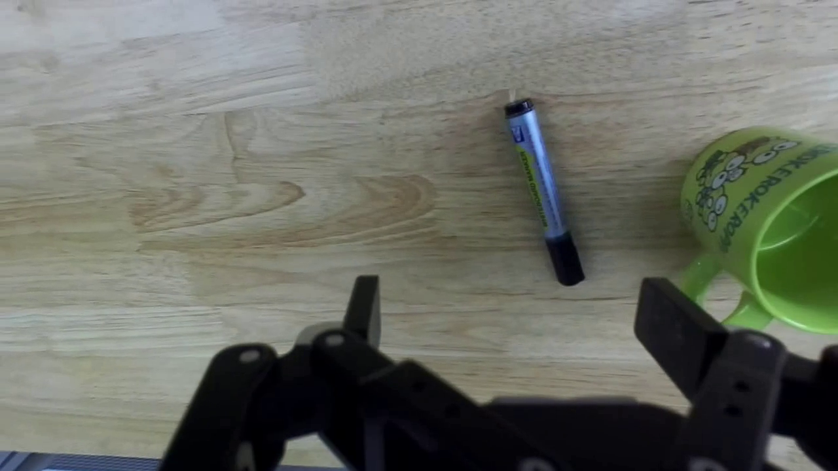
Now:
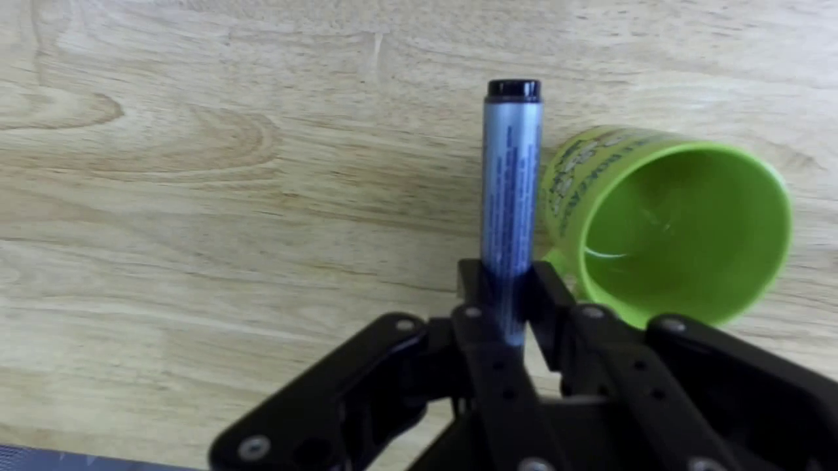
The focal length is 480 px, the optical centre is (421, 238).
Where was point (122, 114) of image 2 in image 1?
[303, 194]
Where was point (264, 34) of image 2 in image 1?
[412, 110]
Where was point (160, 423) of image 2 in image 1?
hidden
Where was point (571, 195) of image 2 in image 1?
[729, 215]
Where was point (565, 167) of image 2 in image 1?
[712, 183]
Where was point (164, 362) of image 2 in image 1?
hidden
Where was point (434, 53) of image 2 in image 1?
[565, 96]
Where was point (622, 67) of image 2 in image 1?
[751, 73]
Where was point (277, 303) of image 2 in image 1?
[447, 328]
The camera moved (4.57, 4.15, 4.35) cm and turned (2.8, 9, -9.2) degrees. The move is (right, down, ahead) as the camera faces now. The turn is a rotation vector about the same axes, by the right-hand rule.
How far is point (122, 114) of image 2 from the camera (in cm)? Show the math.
Same point in image 1: (303, 194)
Lens distortion: small
Without the rotation = (303, 194) rotated by (-2.8, -9, 9.2) degrees = (227, 190)
Disparity in x = 227 - 122 = 105 px
Pixels from centre = 227 - 421 = -194 px
Depth = (focal length * move right - pixels from centre * move ahead) / disparity = (480 * 4.57 - (-194) * 4.35) / 105 = (2193.6 - (-843.9)) / 105 = 3037.5 / 105 = 28.9 cm
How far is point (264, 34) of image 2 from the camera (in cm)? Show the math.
Same point in image 1: (412, 110)
Lens distortion: small
Without the rotation = (412, 110) rotated by (-2.8, -9, 9.2) degrees = (355, 128)
Disparity in y = 128 - 34 = 94 px
Pixels from centre = 128 - 238 = -110 px
Depth = (focal length * move down - pixels from centre * move ahead) / disparity = (480 * 4.15 - (-110) * 4.35) / 94 = (1992 - (-478.5)) / 94 = 2470.5 / 94 = 26.3 cm
